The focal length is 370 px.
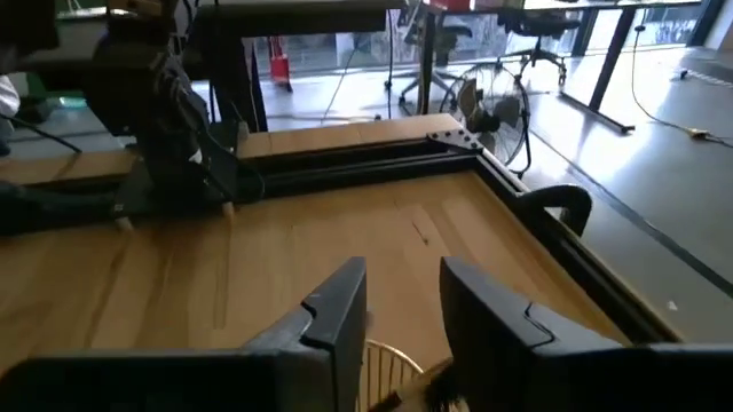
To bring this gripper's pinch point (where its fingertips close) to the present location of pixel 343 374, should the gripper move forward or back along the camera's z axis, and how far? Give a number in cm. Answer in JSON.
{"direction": "back", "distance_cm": 4.3}

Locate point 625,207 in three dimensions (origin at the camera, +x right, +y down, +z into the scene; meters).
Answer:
(1.284, -0.001, 1.867)

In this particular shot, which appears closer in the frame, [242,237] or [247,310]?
[247,310]

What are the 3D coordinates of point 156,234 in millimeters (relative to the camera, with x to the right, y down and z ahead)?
(-226, 28, 391)

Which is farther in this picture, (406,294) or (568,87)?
(568,87)

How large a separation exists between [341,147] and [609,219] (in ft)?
5.747

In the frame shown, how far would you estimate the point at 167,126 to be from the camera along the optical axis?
0.348m

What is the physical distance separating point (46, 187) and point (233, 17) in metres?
0.473

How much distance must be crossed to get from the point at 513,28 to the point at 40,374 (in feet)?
10.863

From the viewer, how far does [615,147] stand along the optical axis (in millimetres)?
2394

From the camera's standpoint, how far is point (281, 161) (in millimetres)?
482

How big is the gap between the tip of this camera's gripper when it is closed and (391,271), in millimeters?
244

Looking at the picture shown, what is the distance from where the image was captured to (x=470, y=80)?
191.6 centimetres

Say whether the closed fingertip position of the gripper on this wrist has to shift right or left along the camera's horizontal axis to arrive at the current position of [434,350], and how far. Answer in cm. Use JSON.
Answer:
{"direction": "right", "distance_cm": 3.8}

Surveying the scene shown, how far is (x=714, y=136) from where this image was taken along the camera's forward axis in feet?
7.984

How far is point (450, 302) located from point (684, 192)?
8.198ft

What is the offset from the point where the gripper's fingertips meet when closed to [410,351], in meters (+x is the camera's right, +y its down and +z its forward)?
(0.020, 0.091, 0.173)

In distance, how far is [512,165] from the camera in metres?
2.106

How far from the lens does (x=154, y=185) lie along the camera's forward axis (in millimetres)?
410

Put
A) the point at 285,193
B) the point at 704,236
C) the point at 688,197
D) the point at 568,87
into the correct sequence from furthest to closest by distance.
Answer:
the point at 568,87
the point at 688,197
the point at 704,236
the point at 285,193

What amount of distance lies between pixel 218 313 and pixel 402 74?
3102mm

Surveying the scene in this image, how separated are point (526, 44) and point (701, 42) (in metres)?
1.983

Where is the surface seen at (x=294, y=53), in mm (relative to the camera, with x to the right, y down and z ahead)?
(-665, -1356, 3267)

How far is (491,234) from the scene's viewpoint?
39.3 centimetres

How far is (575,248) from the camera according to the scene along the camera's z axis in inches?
13.94

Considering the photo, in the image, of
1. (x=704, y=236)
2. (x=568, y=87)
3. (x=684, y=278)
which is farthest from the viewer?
(x=568, y=87)

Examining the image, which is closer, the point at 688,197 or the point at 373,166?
the point at 373,166
